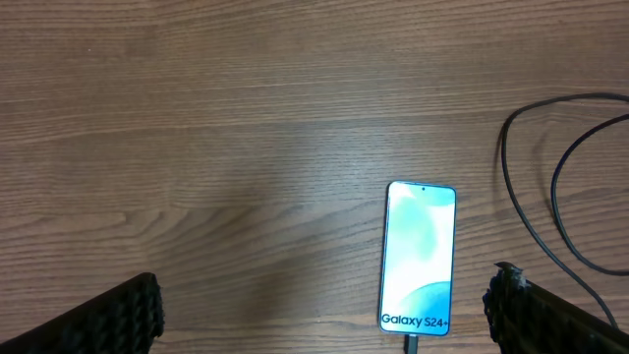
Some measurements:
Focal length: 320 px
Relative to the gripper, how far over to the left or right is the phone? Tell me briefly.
The left/right displacement of the phone relative to the tool tip is 11.0cm right.
